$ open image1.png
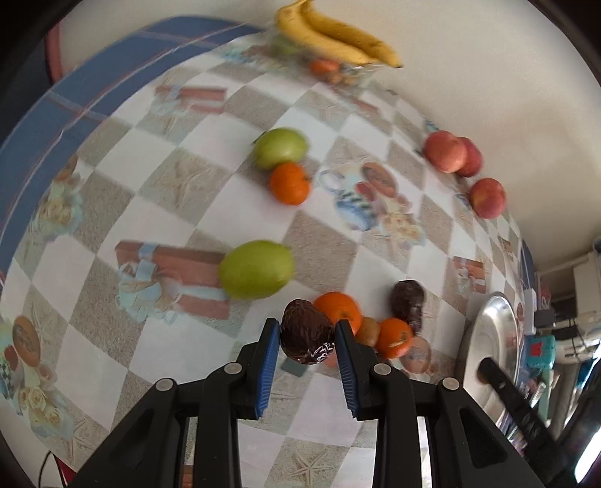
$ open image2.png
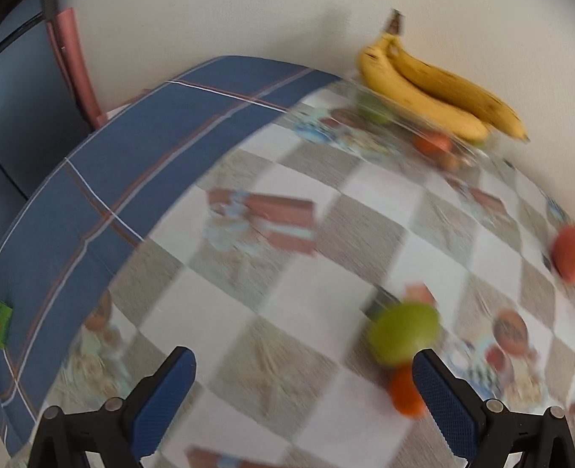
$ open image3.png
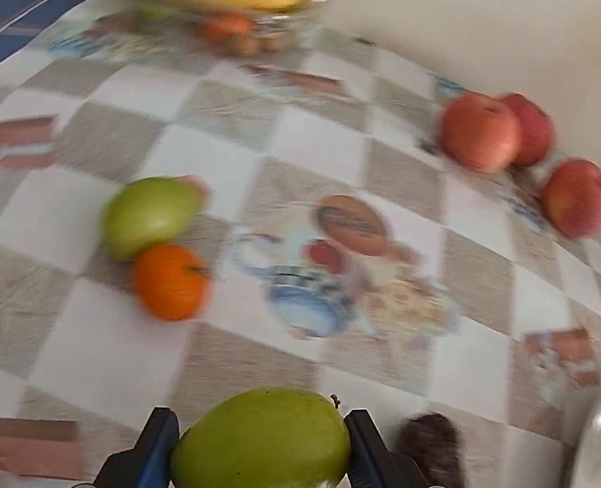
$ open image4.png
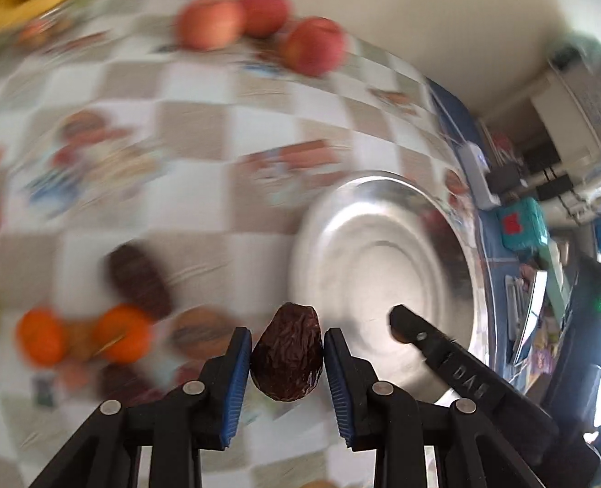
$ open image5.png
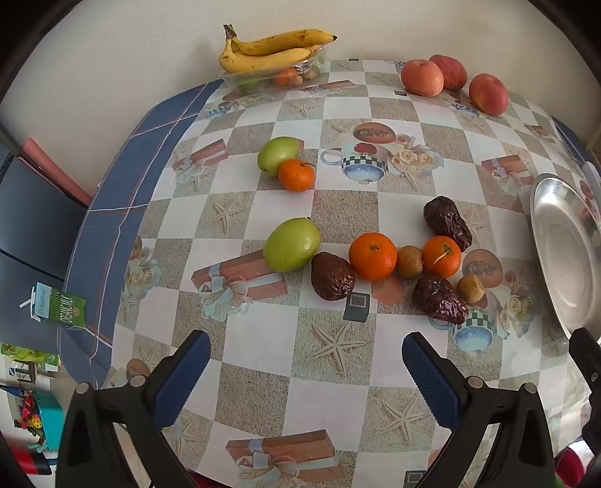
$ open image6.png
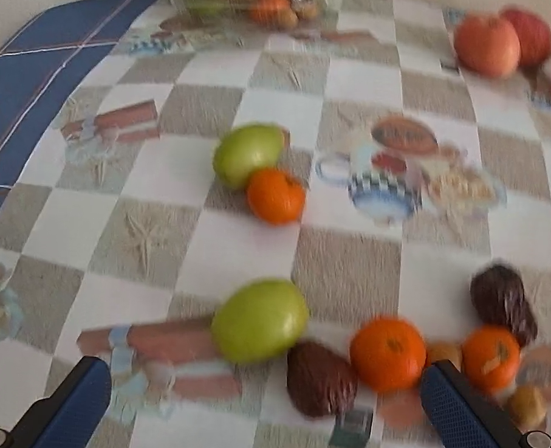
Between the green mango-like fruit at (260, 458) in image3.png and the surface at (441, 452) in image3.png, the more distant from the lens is the surface at (441, 452) in image3.png.
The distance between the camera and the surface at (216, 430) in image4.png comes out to six centimetres.
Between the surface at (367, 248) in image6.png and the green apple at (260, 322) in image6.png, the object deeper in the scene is the surface at (367, 248) in image6.png.
